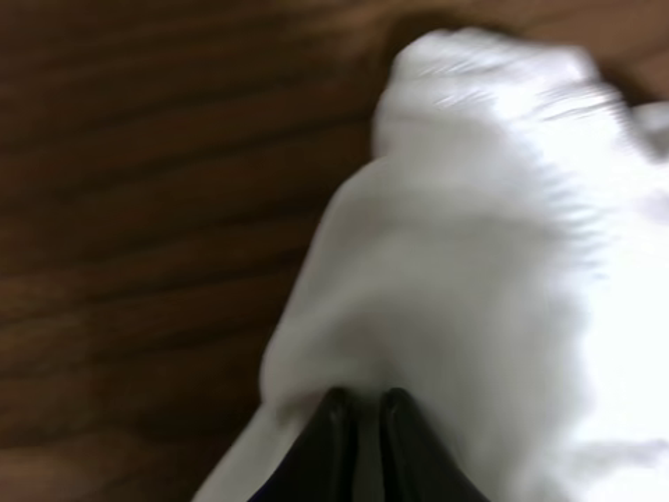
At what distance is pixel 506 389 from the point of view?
0.10m

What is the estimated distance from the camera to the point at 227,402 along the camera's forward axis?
10.5cm

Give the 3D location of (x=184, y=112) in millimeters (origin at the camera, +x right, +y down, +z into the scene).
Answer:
(-32, -30, 101)

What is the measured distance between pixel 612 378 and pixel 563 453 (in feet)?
0.07

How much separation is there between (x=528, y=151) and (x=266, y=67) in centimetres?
6.5

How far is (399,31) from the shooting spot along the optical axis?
0.10 meters

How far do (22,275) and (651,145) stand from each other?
153 millimetres

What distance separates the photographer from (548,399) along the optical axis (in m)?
0.10

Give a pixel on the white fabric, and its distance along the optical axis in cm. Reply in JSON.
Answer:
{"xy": [505, 265], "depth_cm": 10.4}

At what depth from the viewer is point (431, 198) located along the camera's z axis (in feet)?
0.34

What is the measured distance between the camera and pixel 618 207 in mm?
110

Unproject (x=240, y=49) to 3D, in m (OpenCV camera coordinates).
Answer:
(-0.021, -0.044, 0.101)

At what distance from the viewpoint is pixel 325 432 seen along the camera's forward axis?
0.07 m

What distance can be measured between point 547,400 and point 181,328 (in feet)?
0.28

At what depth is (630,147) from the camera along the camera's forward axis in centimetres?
11.2
